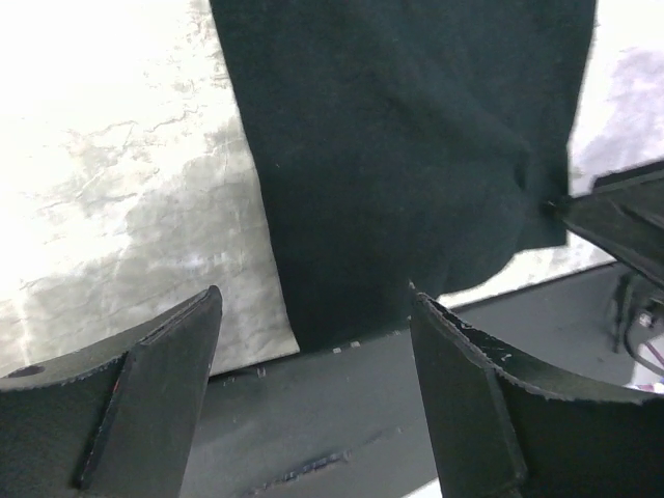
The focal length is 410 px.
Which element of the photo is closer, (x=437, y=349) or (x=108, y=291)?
(x=437, y=349)

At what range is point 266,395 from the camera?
19.4 centimetres

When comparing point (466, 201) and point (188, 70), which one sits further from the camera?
point (466, 201)

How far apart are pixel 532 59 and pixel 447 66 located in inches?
2.39

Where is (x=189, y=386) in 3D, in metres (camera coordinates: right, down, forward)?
(-0.041, 0.039, 0.118)

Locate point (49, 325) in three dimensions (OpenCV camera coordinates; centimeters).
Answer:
(-10.2, 2.7, 14.6)

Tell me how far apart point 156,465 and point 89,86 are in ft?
0.394

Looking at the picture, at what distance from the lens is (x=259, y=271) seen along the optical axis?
18.0 centimetres

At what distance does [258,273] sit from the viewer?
0.590 feet

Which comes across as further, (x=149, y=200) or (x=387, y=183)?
(x=387, y=183)

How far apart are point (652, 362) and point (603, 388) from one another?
1.308 feet

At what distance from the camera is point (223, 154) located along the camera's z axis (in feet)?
0.528

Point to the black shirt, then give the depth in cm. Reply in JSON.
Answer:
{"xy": [415, 136], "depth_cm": 20.0}

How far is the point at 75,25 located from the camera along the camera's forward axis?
0.425 feet

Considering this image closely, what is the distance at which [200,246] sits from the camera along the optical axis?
0.542 feet

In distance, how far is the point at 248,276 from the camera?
17.8 cm

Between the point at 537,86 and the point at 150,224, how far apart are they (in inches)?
8.55

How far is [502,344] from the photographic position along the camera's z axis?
9.6cm
